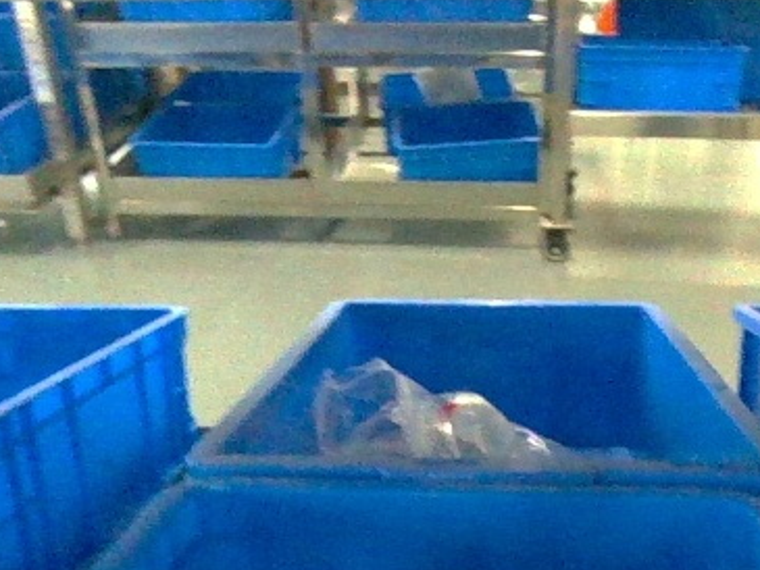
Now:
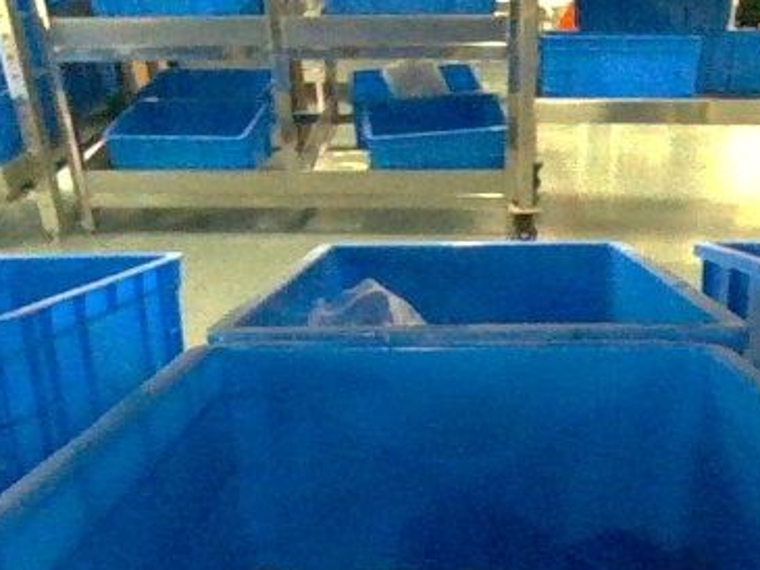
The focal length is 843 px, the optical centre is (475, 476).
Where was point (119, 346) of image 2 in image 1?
[114, 420]
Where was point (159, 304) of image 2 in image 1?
[161, 367]
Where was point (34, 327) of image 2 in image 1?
[12, 425]
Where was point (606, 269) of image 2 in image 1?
[638, 342]
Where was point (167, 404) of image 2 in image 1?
out of view
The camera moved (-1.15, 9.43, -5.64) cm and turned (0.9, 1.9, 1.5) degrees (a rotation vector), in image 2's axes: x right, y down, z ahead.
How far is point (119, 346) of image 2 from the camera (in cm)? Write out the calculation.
In image 1: (114, 420)
Lens distortion: small
Without the rotation = (114, 420) rotated by (-0.9, -1.9, -1.5) degrees = (80, 443)
Parallax in y = 443 - 346 = 97 px
Pixels from centre = 443 - 476 = -33 px
Depth = (focal length * move down - pixels from centre * move ahead) / parallax = (843 * 9.43 - (-33) * (-5.64)) / 97 = (7949.49 - 186.12) / 97 = 7763.37 / 97 = 80.0 cm
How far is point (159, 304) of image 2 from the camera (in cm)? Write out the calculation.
In image 1: (161, 367)
Lens distortion: small
Without the rotation = (161, 367) rotated by (-0.9, -1.9, -1.5) degrees = (127, 388)
Parallax in y = 388 - 304 = 84 px
Pixels from centre = 388 - 476 = -88 px
Depth = (focal length * move down - pixels from centre * move ahead) / parallax = (843 * 9.43 - (-88) * (-5.64)) / 84 = (7949.49 - 496.32) / 84 = 7453.17 / 84 = 88.7 cm
